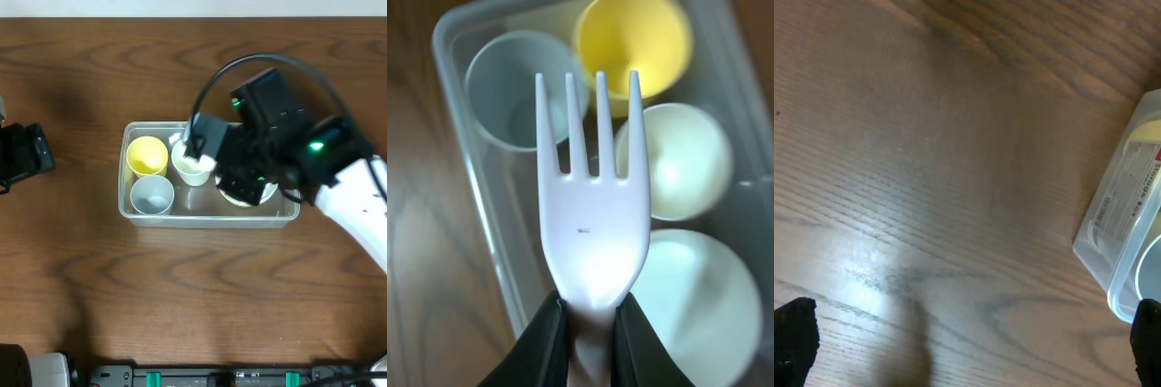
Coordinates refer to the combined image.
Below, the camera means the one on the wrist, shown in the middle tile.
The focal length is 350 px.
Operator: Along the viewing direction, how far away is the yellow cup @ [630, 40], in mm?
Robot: 240 mm
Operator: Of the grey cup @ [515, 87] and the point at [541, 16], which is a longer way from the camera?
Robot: the grey cup @ [515, 87]
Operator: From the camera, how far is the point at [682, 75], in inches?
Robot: 12.5 in
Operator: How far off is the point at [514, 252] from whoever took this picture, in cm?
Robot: 29.8 cm
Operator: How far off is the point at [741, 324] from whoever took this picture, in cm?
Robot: 24.1 cm
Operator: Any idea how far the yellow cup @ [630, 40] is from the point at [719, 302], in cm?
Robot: 19.8 cm
